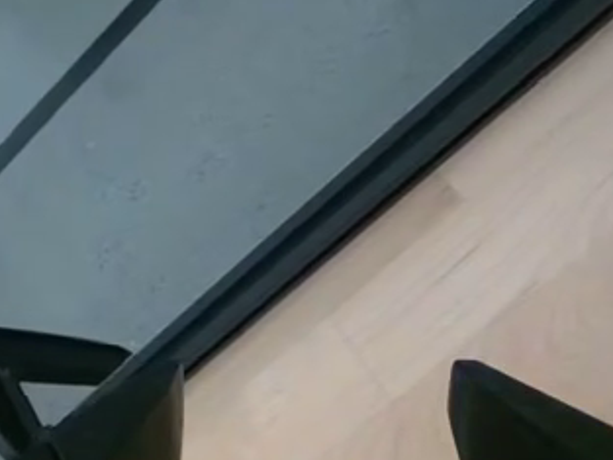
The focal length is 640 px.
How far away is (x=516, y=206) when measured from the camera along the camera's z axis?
10.08 inches

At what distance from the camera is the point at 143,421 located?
0.257 ft

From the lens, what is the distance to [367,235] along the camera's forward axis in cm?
27.7

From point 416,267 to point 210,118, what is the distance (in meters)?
1.139

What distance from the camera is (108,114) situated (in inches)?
57.57

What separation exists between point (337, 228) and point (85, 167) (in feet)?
4.276

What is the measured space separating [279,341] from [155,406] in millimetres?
199

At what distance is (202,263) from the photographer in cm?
126.7

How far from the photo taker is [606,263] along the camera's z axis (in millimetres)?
239

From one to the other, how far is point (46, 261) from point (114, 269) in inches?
8.07

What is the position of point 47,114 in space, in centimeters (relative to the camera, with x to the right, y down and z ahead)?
(-63.6, -28.3, 154.5)

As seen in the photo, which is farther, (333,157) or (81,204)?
(81,204)

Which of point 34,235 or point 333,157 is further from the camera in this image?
point 34,235

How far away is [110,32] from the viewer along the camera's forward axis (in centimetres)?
153.0

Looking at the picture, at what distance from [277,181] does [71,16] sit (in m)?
0.769

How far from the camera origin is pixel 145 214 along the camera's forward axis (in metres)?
1.352

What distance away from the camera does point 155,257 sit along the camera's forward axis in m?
1.315

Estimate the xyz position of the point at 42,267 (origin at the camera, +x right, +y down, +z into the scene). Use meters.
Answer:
(-0.615, 0.086, 1.434)

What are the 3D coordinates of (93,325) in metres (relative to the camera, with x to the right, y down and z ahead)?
(-0.463, 0.208, 1.335)

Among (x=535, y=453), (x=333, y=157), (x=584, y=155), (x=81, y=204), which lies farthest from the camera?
(x=81, y=204)

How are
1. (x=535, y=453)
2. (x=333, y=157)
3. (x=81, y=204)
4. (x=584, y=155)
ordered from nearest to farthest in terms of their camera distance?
(x=535, y=453)
(x=584, y=155)
(x=333, y=157)
(x=81, y=204)

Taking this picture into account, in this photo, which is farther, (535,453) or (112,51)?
(112,51)

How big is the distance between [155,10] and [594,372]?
1444 millimetres
